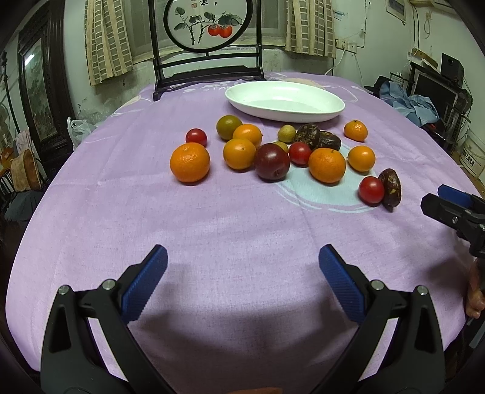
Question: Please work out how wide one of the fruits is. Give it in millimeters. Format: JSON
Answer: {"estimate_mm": 37}

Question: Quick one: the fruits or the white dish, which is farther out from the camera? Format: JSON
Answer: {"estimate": "white dish"}

